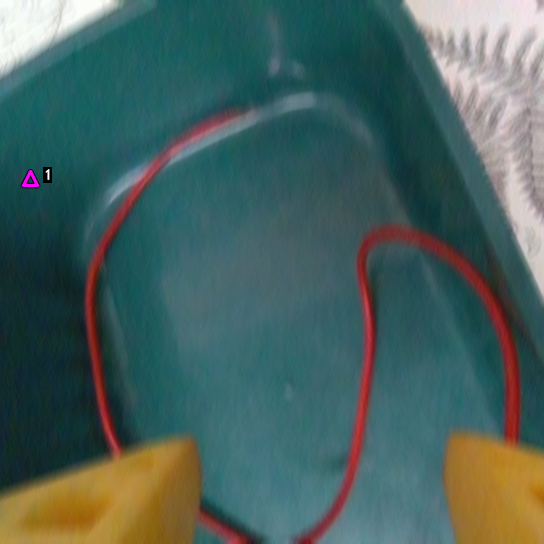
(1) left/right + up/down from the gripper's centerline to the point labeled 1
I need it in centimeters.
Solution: Left: 10.6 centimetres, up: 3.6 centimetres.
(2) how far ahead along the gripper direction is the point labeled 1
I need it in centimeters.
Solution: Roughly 10.0 centimetres.
